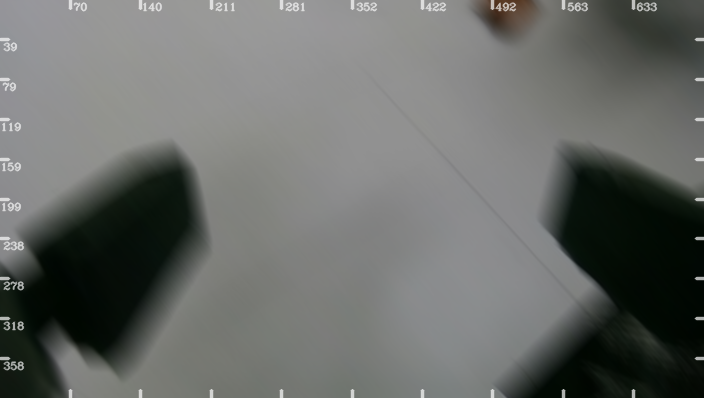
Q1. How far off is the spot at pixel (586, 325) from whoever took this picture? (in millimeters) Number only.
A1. 187

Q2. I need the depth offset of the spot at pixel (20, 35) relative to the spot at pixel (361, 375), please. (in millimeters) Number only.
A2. 76

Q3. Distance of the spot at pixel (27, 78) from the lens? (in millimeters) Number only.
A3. 223

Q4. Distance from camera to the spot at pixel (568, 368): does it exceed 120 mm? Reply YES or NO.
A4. YES

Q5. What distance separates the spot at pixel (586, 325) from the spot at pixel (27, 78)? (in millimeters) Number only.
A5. 357

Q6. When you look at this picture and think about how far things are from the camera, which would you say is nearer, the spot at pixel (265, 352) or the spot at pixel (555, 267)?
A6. spot at pixel (265, 352)

